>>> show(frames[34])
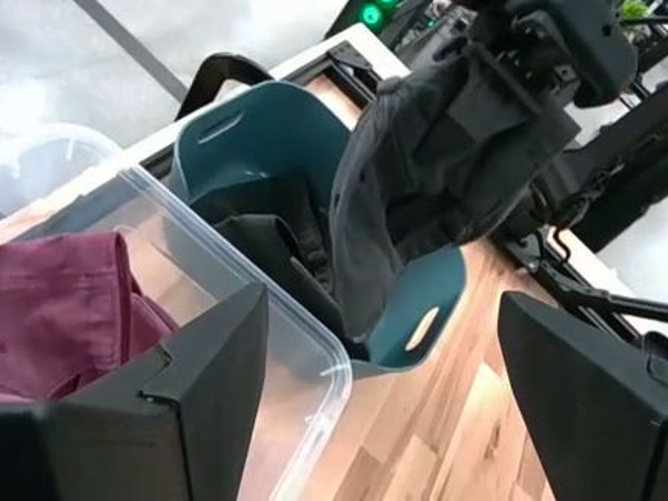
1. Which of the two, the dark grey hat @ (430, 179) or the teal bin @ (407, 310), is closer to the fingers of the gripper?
The dark grey hat.
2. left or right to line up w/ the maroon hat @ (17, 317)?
Left.
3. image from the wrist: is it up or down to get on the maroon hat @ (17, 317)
Down.
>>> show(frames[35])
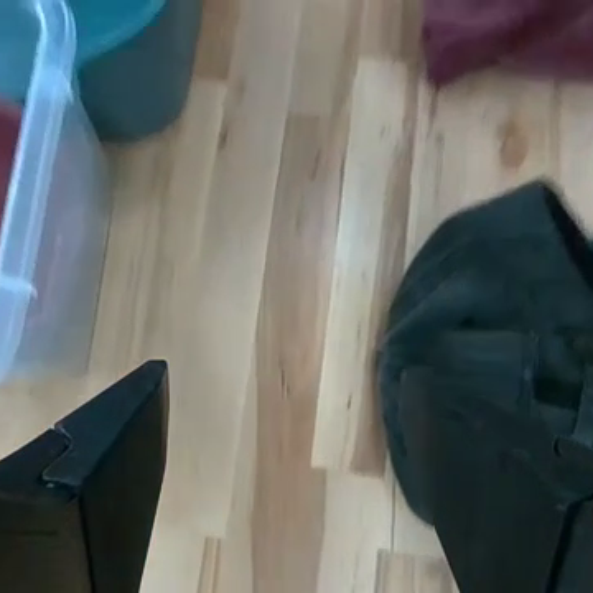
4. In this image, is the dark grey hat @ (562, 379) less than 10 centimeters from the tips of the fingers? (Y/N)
N.
